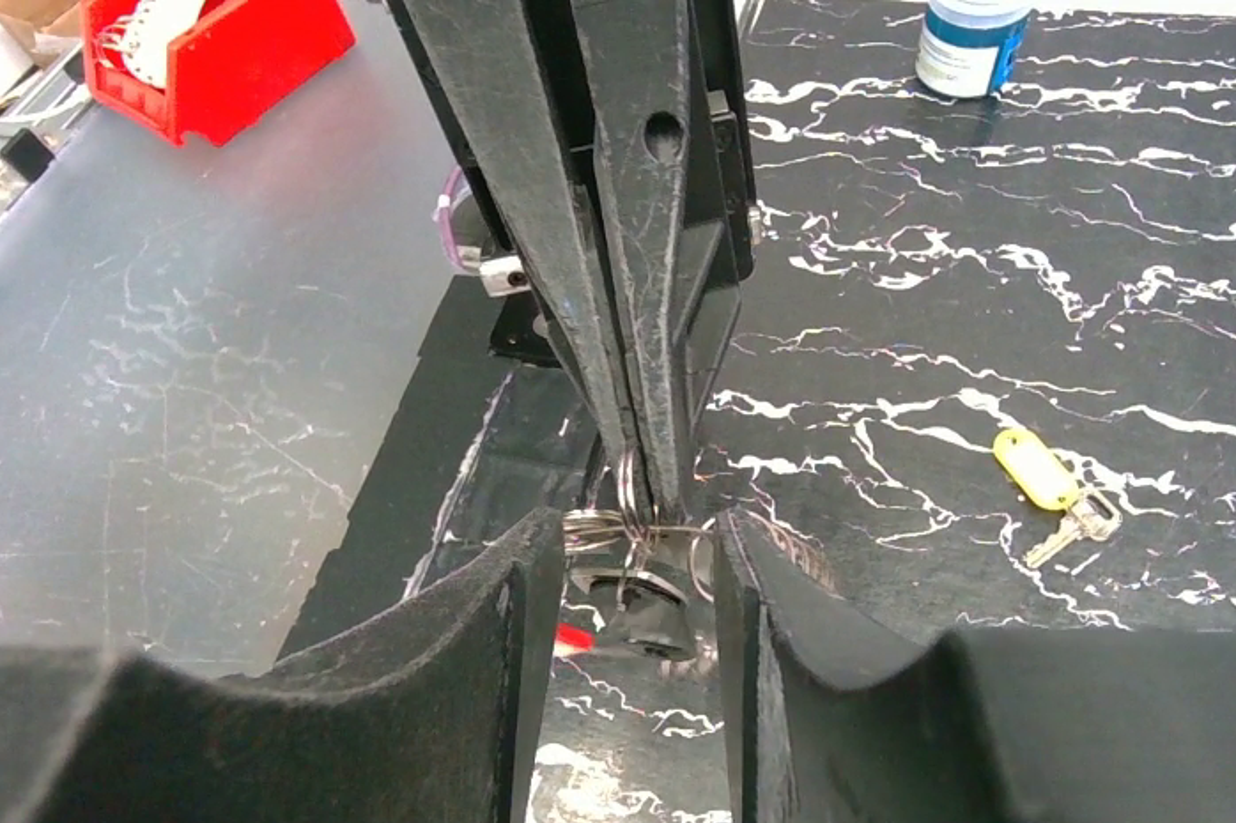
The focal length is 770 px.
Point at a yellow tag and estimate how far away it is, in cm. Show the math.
Location: (1019, 450)
Edges: (1003, 432), (1067, 506)
Size in pixels = √((1067 - 1003)² + (506 - 432)²) = 98 px
Physical size ≈ 4.7 cm
Distance from the camera = focal length · physical size / size in pixels = 770 · 4.7 / 98 = 36.9 cm
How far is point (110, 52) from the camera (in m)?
0.563
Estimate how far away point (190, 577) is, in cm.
39.9
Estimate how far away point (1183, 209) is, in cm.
45.3
